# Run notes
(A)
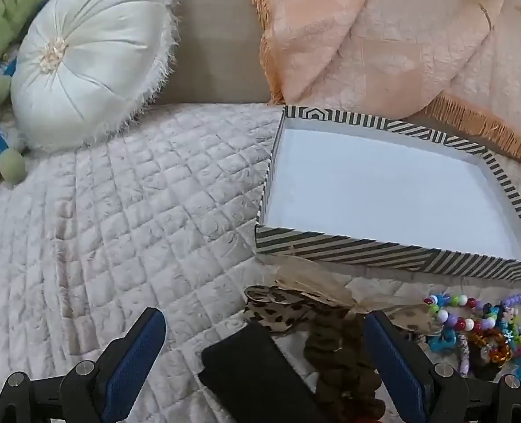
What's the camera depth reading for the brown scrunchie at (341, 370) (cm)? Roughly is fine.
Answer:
Estimated at 14 centimeters.
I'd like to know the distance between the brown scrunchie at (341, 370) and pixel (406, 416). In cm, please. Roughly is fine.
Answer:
About 9 centimeters apart.
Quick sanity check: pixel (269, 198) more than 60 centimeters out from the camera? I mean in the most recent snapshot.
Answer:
Nope.
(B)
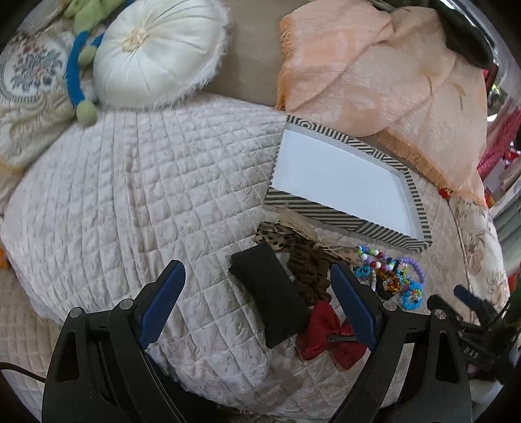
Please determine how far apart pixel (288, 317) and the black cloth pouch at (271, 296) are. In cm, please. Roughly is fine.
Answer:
Roughly 3 centimeters in a straight line.
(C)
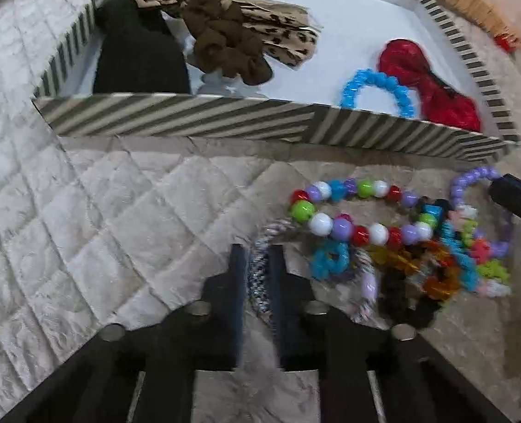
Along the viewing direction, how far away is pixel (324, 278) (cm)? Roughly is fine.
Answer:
Around 13 centimeters.
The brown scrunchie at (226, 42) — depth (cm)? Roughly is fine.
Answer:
I'd say 13 centimeters.
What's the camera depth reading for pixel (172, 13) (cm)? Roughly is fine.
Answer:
About 14 centimeters from the camera.
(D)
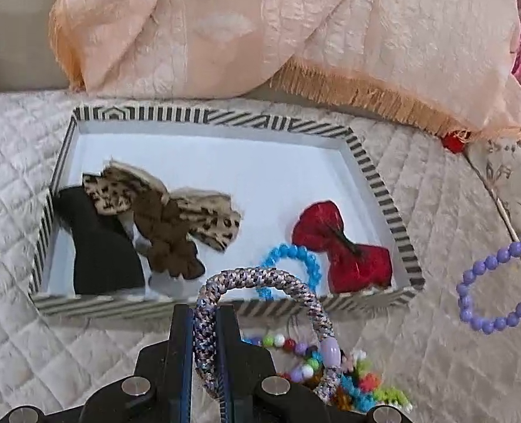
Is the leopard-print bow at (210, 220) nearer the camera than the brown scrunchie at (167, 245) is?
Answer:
Nope.
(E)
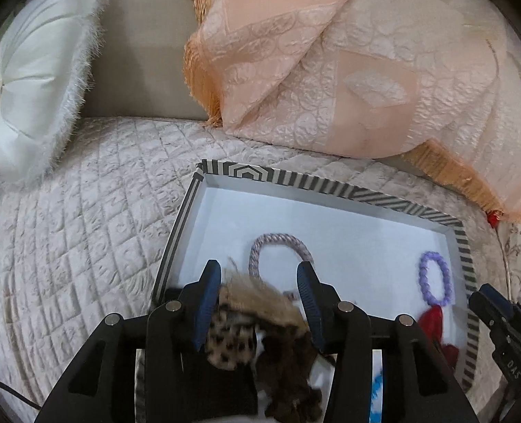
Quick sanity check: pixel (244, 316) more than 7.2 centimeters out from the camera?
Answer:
Yep.
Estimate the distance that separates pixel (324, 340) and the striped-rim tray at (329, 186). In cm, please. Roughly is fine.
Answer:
Approximately 15 centimeters.
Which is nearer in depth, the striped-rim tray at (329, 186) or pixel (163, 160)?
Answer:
The striped-rim tray at (329, 186) is nearer.
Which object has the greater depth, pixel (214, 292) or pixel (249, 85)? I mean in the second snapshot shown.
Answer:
Looks like pixel (249, 85).
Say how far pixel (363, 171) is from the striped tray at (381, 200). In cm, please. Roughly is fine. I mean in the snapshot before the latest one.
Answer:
I get 5 centimeters.
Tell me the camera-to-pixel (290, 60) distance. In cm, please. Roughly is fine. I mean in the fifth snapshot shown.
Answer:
The camera is 17 centimeters from pixel (290, 60).
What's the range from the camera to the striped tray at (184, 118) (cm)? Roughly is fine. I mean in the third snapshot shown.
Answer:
It's roughly 13 centimeters from the lens.
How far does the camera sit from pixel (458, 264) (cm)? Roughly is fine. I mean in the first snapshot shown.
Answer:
Approximately 19 centimeters.
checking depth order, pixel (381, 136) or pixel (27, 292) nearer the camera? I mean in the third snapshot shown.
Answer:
It's pixel (27, 292).
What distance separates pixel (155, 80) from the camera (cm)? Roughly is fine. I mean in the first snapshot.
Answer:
It's roughly 37 centimeters from the lens.
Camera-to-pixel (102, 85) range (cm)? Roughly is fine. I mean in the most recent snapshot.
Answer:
Pixel (102, 85) sits about 25 centimeters away.
